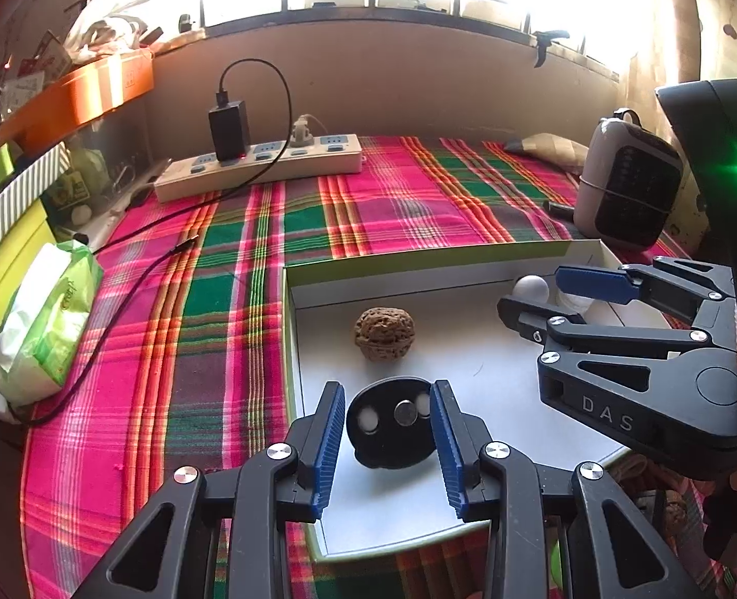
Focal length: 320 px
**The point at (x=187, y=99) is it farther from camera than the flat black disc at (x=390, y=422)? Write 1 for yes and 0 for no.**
1

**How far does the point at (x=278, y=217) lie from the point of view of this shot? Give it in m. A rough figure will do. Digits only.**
0.27

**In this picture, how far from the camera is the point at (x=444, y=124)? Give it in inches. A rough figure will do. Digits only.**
19

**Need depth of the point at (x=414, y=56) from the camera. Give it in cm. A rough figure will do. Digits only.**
40

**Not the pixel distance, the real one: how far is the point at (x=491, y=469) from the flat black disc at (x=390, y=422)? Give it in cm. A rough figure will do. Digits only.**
6

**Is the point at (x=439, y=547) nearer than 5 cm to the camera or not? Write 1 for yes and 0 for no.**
0

